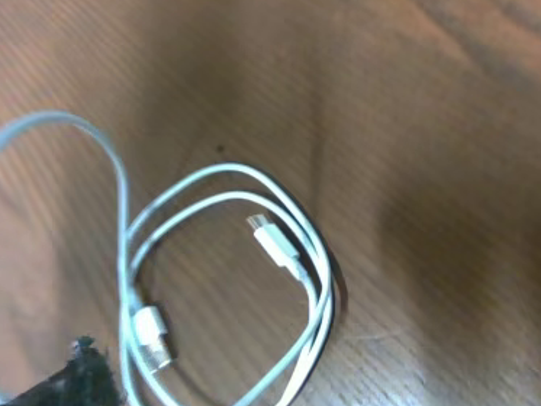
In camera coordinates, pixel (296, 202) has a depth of 18.5 centimetres.
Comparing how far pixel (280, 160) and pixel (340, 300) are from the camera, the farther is pixel (280, 160).
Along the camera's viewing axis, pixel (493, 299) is 14.0 centimetres out.
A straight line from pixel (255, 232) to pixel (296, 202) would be 2.0 centimetres long.
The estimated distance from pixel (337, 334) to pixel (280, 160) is 7.3 centimetres.
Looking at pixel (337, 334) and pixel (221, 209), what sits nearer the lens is pixel (337, 334).
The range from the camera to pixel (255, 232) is 18.6 centimetres.
